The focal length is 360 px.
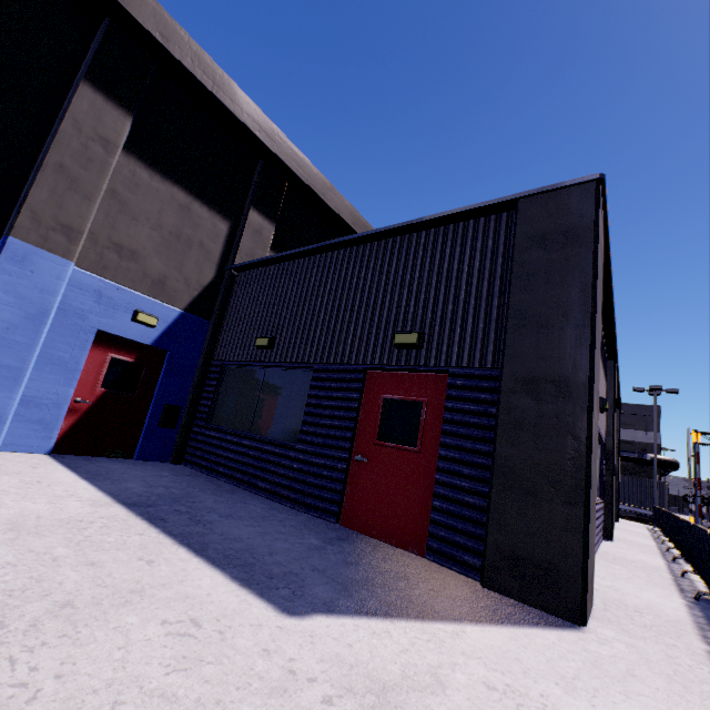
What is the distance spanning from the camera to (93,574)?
2.64 m

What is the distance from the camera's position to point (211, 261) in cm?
912

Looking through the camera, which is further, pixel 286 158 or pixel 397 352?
pixel 286 158

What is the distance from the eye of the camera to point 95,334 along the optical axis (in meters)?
7.25

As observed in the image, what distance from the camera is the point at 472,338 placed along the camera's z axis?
5.05 metres

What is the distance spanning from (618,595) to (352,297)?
588 centimetres

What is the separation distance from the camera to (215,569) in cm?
311

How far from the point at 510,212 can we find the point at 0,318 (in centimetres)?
840

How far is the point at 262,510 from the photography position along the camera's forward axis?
5500mm

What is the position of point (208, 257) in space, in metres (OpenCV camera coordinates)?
(-3.75, -2.48, 9.05)

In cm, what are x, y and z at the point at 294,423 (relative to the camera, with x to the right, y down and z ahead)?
(-116, 130, 679)

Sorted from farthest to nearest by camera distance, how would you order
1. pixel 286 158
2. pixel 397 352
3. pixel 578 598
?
pixel 286 158 > pixel 397 352 > pixel 578 598

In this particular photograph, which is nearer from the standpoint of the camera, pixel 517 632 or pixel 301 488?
pixel 517 632

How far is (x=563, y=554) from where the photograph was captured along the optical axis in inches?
141

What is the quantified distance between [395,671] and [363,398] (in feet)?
13.1

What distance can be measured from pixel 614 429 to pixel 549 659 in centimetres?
946

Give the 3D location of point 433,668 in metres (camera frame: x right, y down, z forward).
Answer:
(0.50, 2.02, 2.29)

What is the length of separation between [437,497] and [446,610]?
157 centimetres

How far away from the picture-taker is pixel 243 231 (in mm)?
9641

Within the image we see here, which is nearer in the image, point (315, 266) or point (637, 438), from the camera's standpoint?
point (315, 266)

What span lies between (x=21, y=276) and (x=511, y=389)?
8071 mm

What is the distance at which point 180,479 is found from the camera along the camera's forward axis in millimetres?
6637

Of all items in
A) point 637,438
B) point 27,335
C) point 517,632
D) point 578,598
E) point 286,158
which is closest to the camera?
point 517,632
